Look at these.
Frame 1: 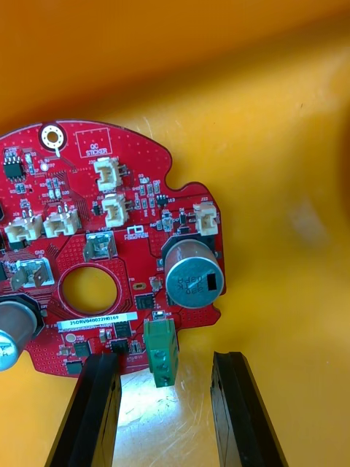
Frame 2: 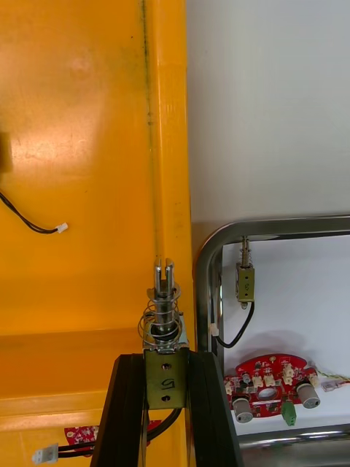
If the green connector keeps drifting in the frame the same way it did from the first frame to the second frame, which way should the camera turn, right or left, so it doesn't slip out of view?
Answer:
Right
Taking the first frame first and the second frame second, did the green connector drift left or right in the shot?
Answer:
Right
